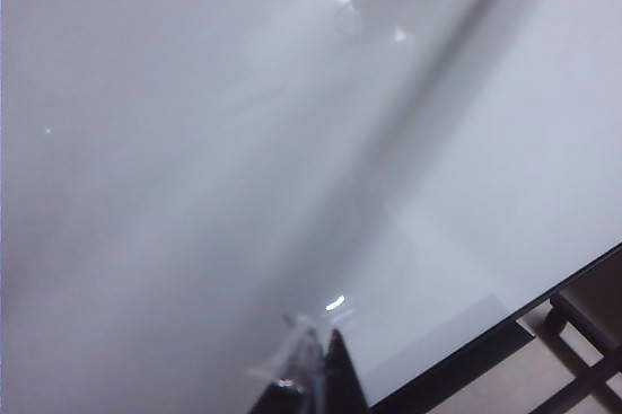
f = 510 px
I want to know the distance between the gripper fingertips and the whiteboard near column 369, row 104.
The separation between the fingertips and the whiteboard near column 369, row 104 measures 25.6 centimeters.
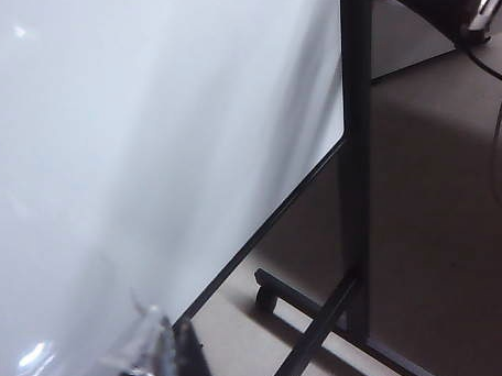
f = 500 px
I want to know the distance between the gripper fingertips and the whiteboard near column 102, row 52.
The separation between the fingertips and the whiteboard near column 102, row 52 measures 24.7 centimeters.
